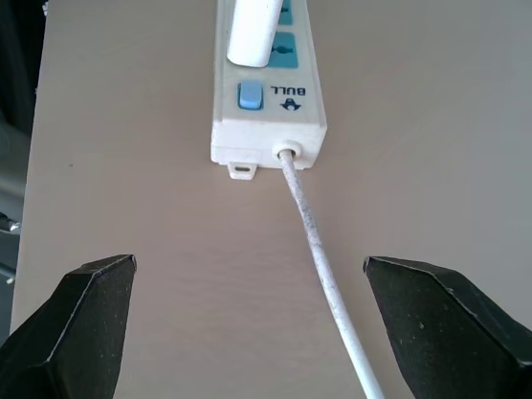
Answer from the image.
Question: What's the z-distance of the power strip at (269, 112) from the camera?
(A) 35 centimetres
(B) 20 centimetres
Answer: B

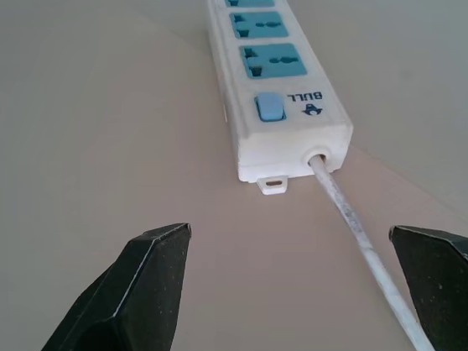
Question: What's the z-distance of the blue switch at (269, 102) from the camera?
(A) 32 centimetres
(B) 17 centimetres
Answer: B

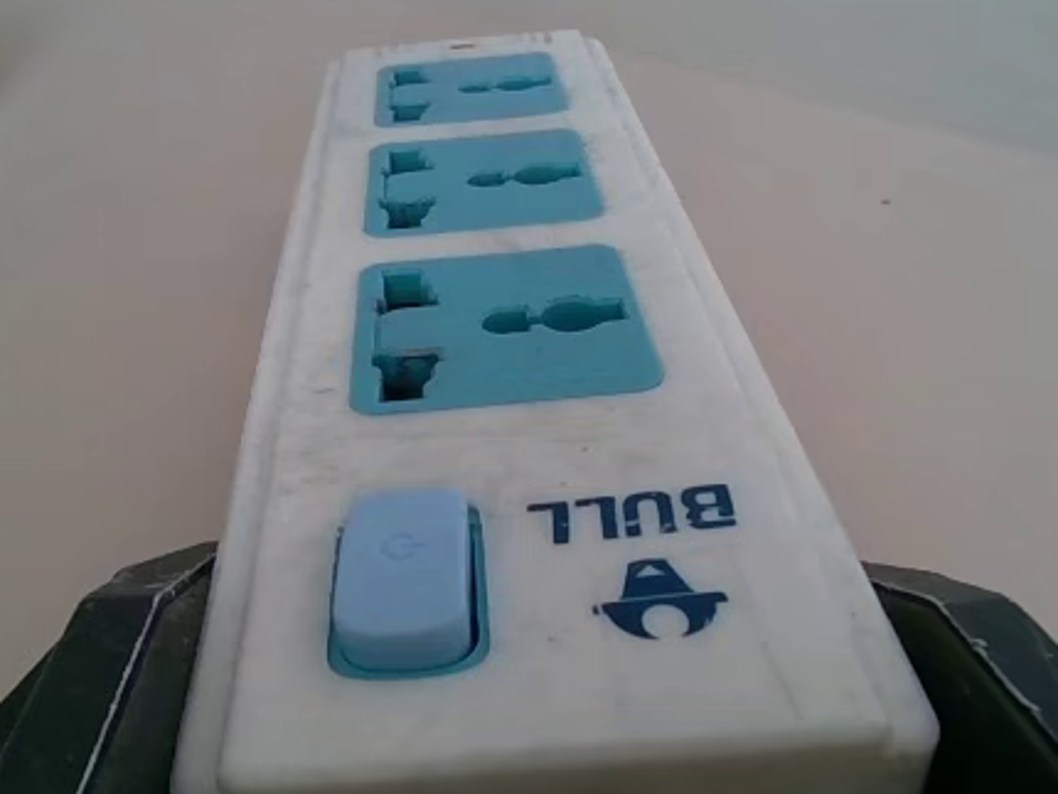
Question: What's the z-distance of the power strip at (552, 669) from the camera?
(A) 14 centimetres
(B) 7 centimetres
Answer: B

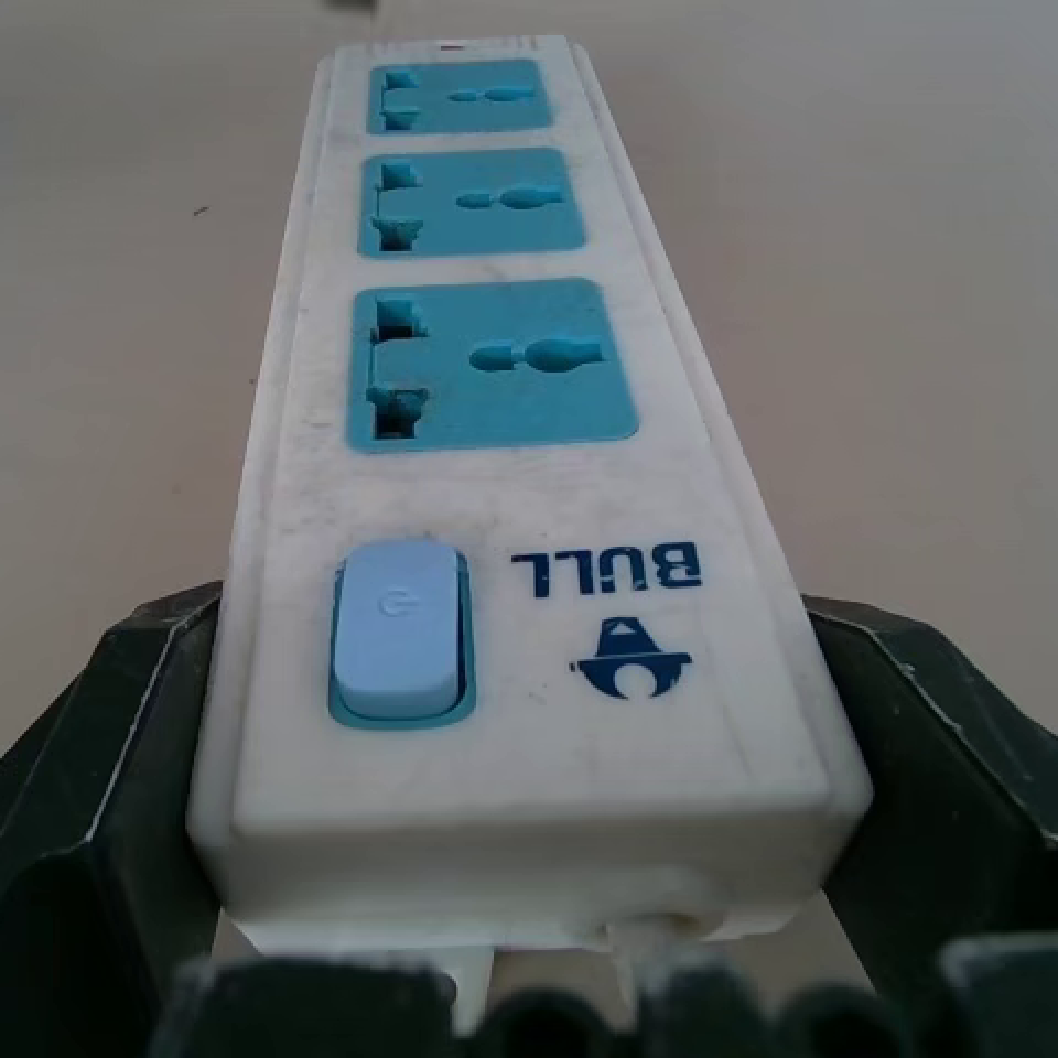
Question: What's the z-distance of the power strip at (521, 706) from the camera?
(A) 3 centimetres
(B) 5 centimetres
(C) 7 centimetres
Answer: C

